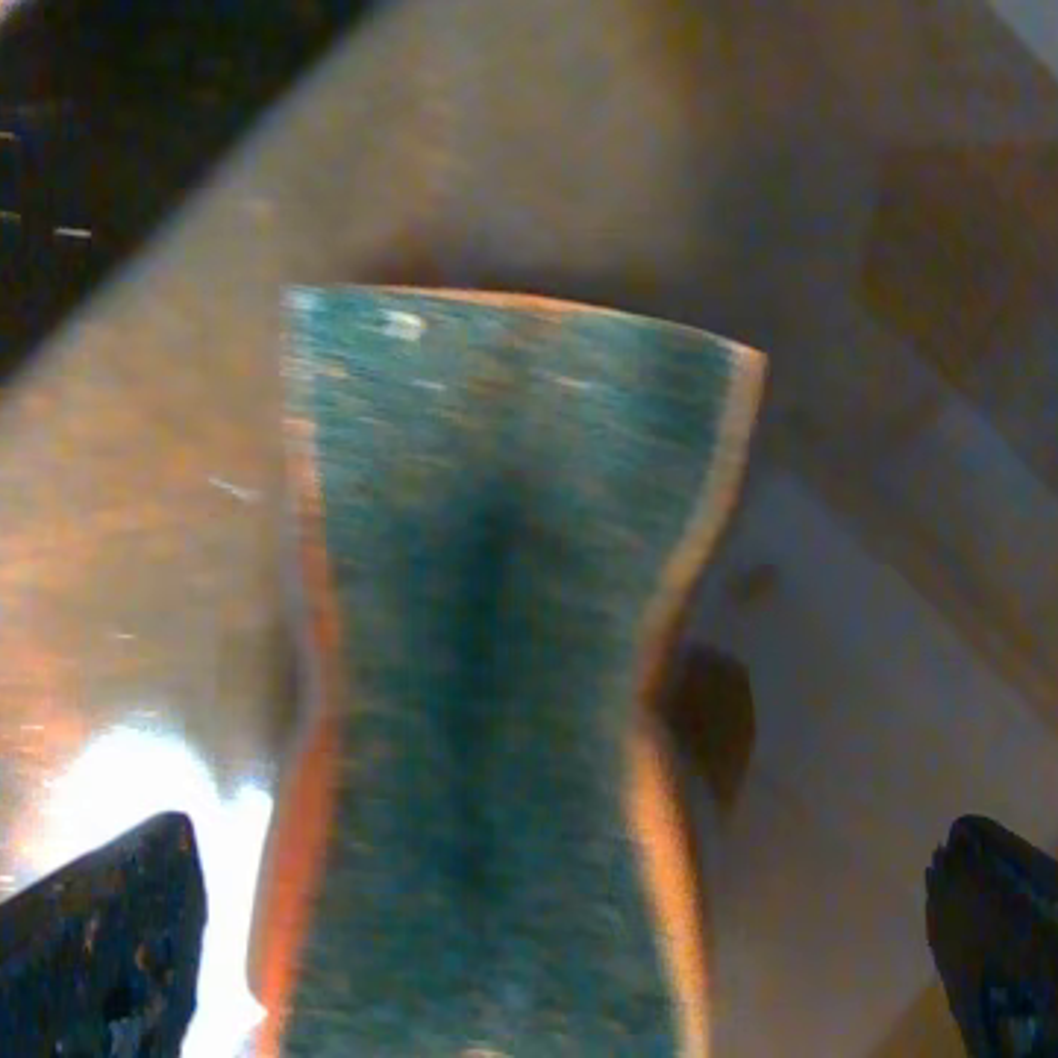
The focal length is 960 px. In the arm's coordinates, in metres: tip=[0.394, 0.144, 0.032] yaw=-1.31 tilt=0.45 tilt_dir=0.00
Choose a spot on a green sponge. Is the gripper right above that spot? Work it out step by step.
Green sponge: pixel (489, 677)
Going straight down, the gripper lands at: (551, 842)
Error right in the picture: about -0.007 m
Error up in the picture: about 0.018 m
Picture right, in the arm's axes = (cos(yaw), sin(yaw)) = (cos(-1.31), sin(-1.31)) = (0.258, -0.966)
Picture up, in the arm's axes = (-sin(yaw), cos(yaw)) = (0.966, 0.258)
Move = error right * picture right + error up * picture up = -0.007 * (0.258, -0.966) + 0.018 * (0.966, 0.258) = (0.016, 0.011) m
New position = tip + move = (0.394, 0.144) + (0.016, 0.011) = (0.410, 0.155) m
Length of the move = sqrt(0.016^2 + 0.011^2) = 0.019 m
Lined up (within 0.02 m)? 0.019 < 0.02, so yes
